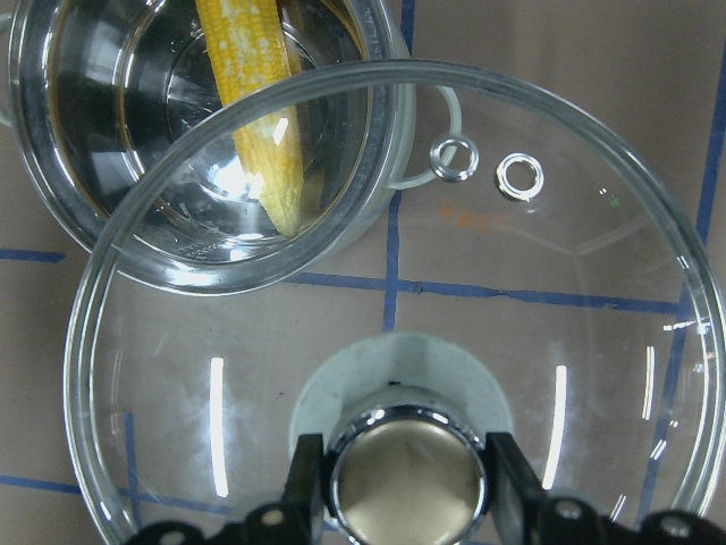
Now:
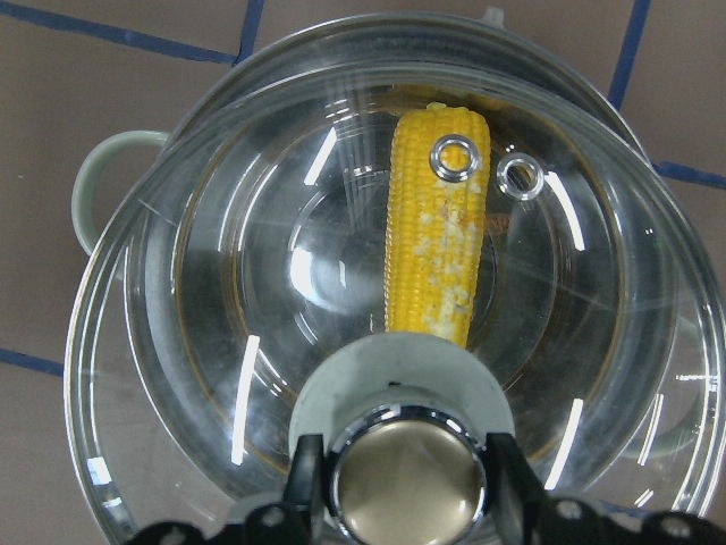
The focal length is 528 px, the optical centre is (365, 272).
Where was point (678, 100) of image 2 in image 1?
out of view
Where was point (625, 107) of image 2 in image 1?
out of view
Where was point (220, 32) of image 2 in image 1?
out of view
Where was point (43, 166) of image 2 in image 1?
out of view
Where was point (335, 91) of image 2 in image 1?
out of view
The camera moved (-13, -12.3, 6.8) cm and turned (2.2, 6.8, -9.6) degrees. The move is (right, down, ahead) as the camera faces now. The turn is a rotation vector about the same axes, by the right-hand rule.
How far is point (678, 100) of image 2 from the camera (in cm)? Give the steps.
In image 1: out of view, so can't triangulate
Estimated depth ≈ 33.6 cm
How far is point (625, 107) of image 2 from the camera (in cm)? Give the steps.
In image 1: out of view, so can't triangulate
Estimated depth ≈ 33.8 cm
